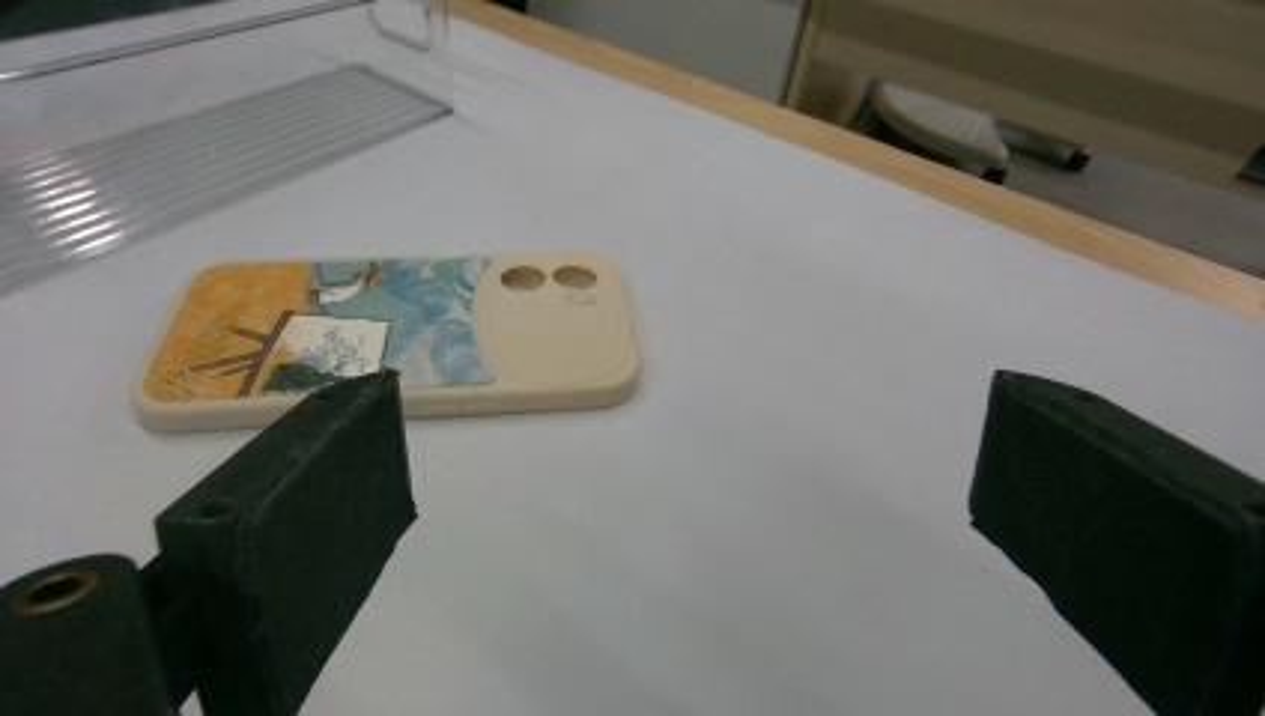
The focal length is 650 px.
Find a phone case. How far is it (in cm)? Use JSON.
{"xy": [499, 329], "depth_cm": 24.0}
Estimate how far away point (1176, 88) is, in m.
1.08
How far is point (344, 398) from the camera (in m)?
0.08
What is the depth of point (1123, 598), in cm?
7.2
